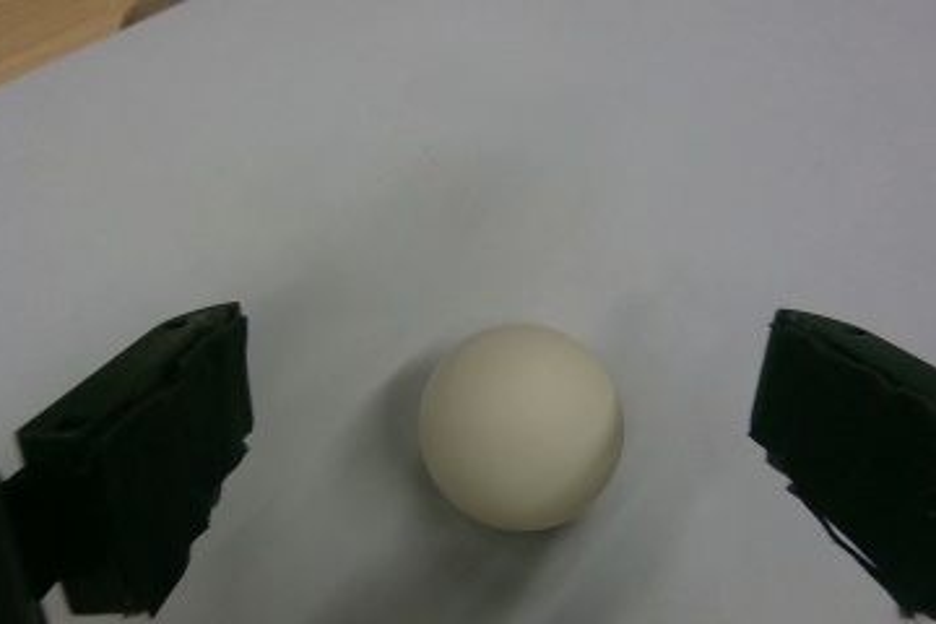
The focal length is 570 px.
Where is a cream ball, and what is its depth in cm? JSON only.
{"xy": [521, 427], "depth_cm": 9.7}
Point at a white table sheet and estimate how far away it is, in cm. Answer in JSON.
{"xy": [679, 157], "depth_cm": 17.5}
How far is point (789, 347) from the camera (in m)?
0.081
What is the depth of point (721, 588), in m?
0.122
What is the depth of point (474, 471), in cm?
10.0
